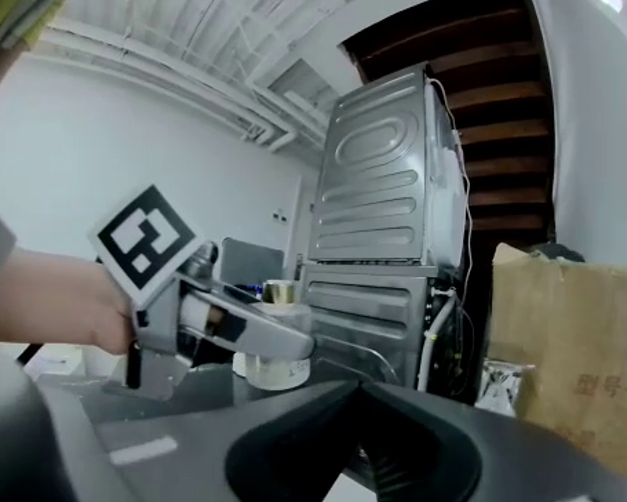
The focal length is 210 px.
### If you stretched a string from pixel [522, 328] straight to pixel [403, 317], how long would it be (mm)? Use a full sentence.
The straight-line distance between pixel [522, 328] and pixel [403, 317] is 352 millimeters.

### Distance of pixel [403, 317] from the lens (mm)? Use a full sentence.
From the viewpoint of this photo, pixel [403, 317] is 506 millimeters away.

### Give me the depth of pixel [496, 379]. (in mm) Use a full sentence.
In this image, the depth of pixel [496, 379] is roughly 123 millimeters.

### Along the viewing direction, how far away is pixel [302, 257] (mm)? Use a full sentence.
From the look of it, pixel [302, 257] is 2630 millimeters from the camera.

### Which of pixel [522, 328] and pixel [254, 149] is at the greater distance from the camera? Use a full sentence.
Comparing how far pixel [522, 328] and pixel [254, 149] are from the camera, the farther is pixel [254, 149].

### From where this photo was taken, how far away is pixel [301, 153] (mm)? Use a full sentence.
Measured from the camera, pixel [301, 153] is 2621 millimeters away.

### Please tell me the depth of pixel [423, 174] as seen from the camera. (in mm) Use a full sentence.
The range from the camera to pixel [423, 174] is 556 millimeters.

